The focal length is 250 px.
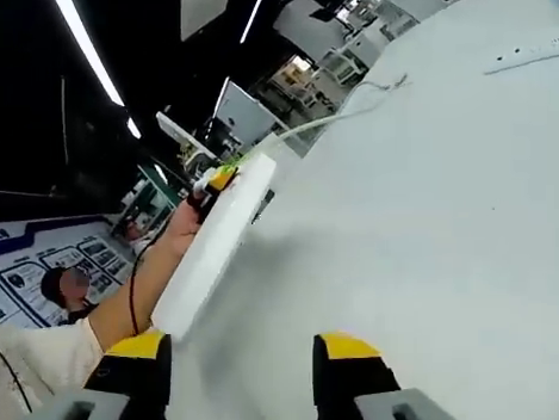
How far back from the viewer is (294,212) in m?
0.401

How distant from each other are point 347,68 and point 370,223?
377.5 centimetres

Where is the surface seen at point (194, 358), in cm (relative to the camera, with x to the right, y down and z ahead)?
(-11.2, 20.8, 29.0)

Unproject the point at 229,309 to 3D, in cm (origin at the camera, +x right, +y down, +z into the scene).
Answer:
(-6.8, 14.1, 32.8)

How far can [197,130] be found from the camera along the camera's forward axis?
227.00 inches

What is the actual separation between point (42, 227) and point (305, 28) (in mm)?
6835

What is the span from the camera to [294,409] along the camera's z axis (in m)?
0.128

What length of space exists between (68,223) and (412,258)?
441.0cm

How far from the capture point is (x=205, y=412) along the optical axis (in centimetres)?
18.0

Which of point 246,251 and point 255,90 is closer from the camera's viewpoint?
point 246,251

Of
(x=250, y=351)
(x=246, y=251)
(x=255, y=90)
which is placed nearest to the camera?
(x=250, y=351)

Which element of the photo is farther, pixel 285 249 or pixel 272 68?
pixel 272 68

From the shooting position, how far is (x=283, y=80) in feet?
17.961

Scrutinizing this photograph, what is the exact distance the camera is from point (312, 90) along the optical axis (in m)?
4.235

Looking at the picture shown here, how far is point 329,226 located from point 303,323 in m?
0.123

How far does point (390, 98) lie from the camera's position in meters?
0.402

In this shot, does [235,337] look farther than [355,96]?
No

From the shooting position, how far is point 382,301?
153 millimetres

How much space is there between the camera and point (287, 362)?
0.172m

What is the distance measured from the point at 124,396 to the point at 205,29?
455.4 centimetres

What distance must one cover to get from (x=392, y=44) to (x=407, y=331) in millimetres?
932

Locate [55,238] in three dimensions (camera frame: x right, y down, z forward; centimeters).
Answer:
(-289.9, 33.5, 227.5)

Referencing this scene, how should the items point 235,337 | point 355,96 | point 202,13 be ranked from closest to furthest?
point 235,337, point 355,96, point 202,13
